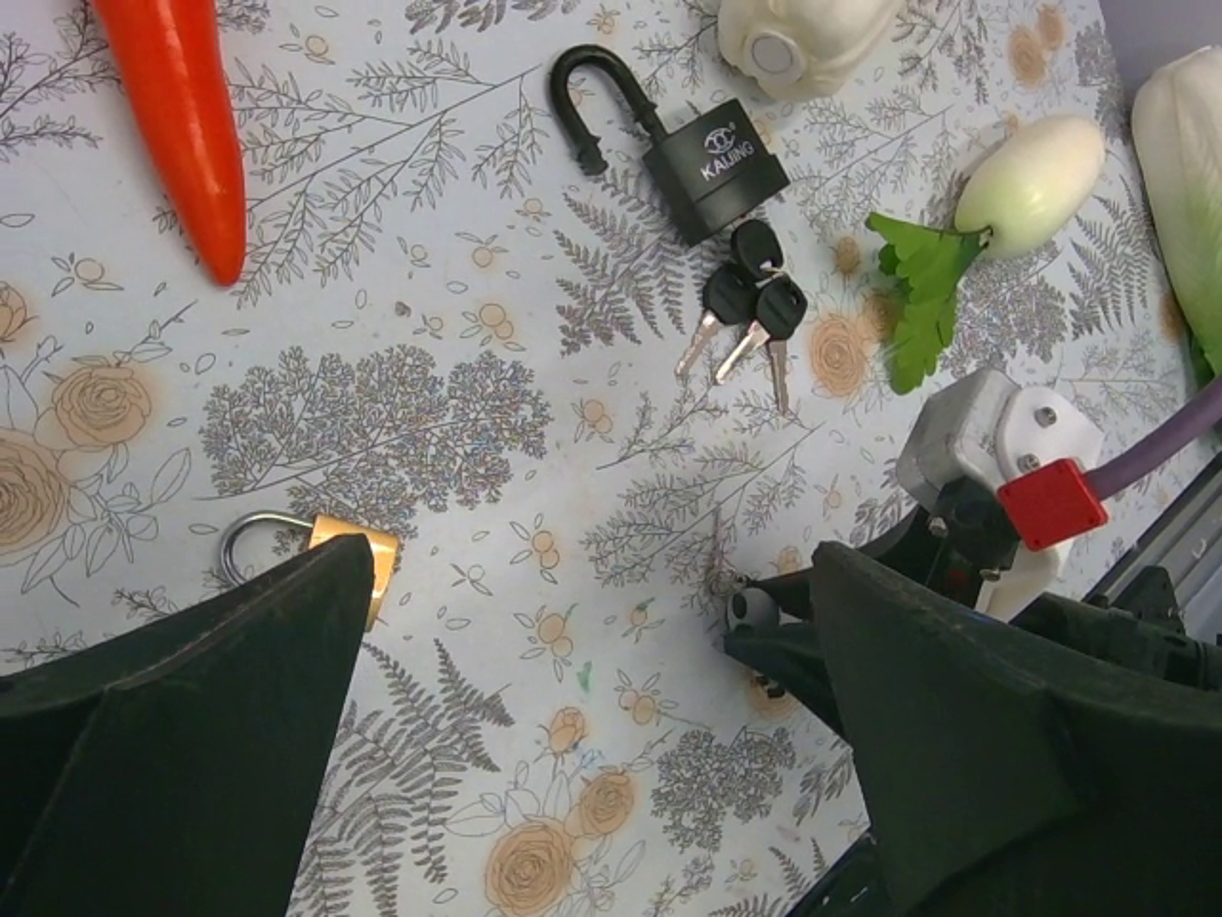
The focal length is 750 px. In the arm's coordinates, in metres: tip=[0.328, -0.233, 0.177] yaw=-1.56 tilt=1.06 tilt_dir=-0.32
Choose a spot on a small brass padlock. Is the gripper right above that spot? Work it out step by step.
Small brass padlock: at (388, 539)
Spot straight below the gripper: (394, 546)
Error right in the picture ~ -0.003 m
Error up in the picture ~ 0.003 m
Picture right, in the arm's axes = (cos(yaw), sin(yaw)) = (cos(-1.56), sin(-1.56)) = (0.011, -1.000)
Picture up, in the arm's axes = (-sin(yaw), cos(yaw)) = (1.000, 0.011)
Move = error right * picture right + error up * picture up = -0.003 * (0.011, -1.000) + 0.003 * (1.000, 0.011) = (0.003, 0.003) m
Goal = tip + move = (0.328, -0.233) + (0.003, 0.003) = (0.331, -0.230) m
Length of the move = sqrt(0.003**2 + 0.003**2) = 0.004 m
Lined up (within 0.02 m)? 0.004 < 0.02, so yes
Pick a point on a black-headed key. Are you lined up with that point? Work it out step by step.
Black-headed key: at (757, 253)
Spot straight below the gripper: (394, 546)
Error right in the picture ~ 0.160 m
Error up in the picture ~ 0.137 m
Picture right, in the arm's axes = (cos(yaw), sin(yaw)) = (cos(-1.56), sin(-1.56)) = (0.011, -1.000)
Picture up, in the arm's axes = (-sin(yaw), cos(yaw)) = (1.000, 0.011)
Move = error right * picture right + error up * picture up = 0.160 * (0.011, -1.000) + 0.137 * (1.000, 0.011) = (0.139, -0.158) m
Goal = tip + move = (0.328, -0.233) + (0.139, -0.158) = (0.467, -0.391) m
Length of the move = sqrt(0.139**2 + (-0.158)**2) = 0.210 m
Lined up (within 0.02 m)? 0.210 >= 0.02, so no
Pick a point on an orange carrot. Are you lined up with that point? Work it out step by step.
Orange carrot: at (163, 39)
Spot straight below the gripper: (394, 546)
Error right in the picture ~ -0.083 m
Error up in the picture ~ 0.157 m
Picture right, in the arm's axes = (cos(yaw), sin(yaw)) = (cos(-1.56), sin(-1.56)) = (0.011, -1.000)
Picture up, in the arm's axes = (-sin(yaw), cos(yaw)) = (1.000, 0.011)
Move = error right * picture right + error up * picture up = -0.083 * (0.011, -1.000) + 0.157 * (1.000, 0.011) = (0.156, 0.085) m
Goal = tip + move = (0.328, -0.233) + (0.156, 0.085) = (0.484, -0.148) m
Length of the move = sqrt(0.156**2 + 0.085**2) = 0.178 m
Lined up (within 0.02 m)? 0.178 >= 0.02, so no
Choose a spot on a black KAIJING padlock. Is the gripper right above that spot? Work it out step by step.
Black KAIJING padlock: at (715, 172)
Spot straight below the gripper: (394, 546)
Error right in the picture ~ 0.130 m
Error up in the picture ~ 0.166 m
Picture right, in the arm's axes = (cos(yaw), sin(yaw)) = (cos(-1.56), sin(-1.56)) = (0.011, -1.000)
Picture up, in the arm's axes = (-sin(yaw), cos(yaw)) = (1.000, 0.011)
Move = error right * picture right + error up * picture up = 0.130 * (0.011, -1.000) + 0.166 * (1.000, 0.011) = (0.167, -0.128) m
Goal = tip + move = (0.328, -0.233) + (0.167, -0.128) = (0.495, -0.361) m
Length of the move = sqrt(0.167**2 + (-0.128)**2) = 0.210 m
Lined up (within 0.02 m)? 0.210 >= 0.02, so no
